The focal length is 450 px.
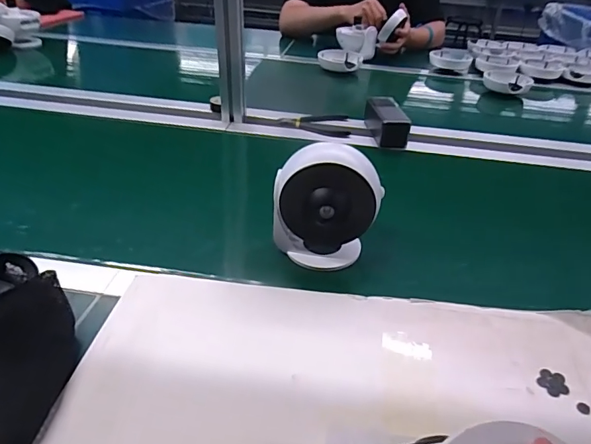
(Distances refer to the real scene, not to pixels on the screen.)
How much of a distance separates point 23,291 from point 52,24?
1.417m

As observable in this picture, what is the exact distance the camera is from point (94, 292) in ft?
1.501

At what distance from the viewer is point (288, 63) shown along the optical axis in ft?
3.958

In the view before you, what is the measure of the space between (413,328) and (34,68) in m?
1.285

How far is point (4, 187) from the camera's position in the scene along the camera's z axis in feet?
2.459

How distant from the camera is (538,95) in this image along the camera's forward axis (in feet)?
4.111

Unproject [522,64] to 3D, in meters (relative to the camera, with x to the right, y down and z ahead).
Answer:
(0.648, -0.449, 1.240)

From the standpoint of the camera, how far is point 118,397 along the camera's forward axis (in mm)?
365

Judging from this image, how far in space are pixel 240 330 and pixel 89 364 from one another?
0.428ft

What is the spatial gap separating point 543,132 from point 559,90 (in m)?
0.197

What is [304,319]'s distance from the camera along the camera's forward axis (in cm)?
44.0

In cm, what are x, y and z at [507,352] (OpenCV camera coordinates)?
(20.2, 12.4, 41.4)

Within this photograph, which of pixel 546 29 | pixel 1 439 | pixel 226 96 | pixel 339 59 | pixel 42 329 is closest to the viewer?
pixel 1 439

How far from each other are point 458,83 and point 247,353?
1.107m

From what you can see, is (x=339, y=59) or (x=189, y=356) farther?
(x=339, y=59)

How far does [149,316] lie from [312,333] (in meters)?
0.156

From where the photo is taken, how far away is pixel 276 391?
376 millimetres

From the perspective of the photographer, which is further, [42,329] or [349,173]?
[349,173]

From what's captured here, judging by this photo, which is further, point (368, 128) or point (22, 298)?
point (368, 128)

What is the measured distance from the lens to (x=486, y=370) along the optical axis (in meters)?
0.396

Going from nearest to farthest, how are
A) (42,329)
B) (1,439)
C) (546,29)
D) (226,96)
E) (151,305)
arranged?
(1,439) → (42,329) → (151,305) → (226,96) → (546,29)

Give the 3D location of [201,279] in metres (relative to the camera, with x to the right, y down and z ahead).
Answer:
(-0.098, 0.060, 0.475)

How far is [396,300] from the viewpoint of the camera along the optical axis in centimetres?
46.3
